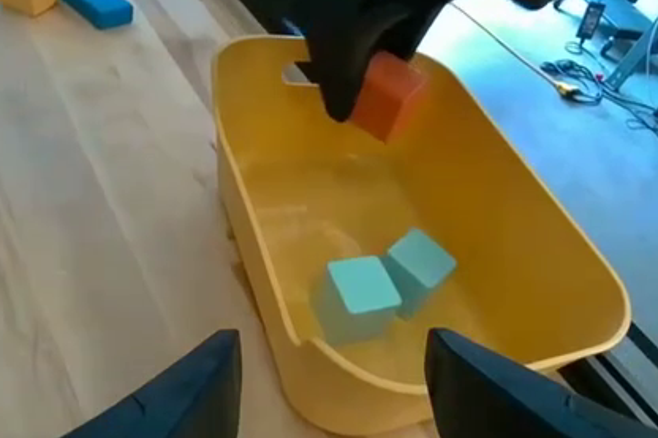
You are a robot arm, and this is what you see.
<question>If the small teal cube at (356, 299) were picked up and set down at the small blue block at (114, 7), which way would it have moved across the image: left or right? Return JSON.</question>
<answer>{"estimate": "left"}</answer>
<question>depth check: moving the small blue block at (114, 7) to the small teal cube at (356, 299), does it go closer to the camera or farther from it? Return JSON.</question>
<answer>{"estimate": "closer"}</answer>
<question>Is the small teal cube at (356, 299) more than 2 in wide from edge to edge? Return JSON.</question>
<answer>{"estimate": false}</answer>
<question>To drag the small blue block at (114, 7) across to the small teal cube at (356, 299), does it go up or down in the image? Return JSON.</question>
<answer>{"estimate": "down"}</answer>
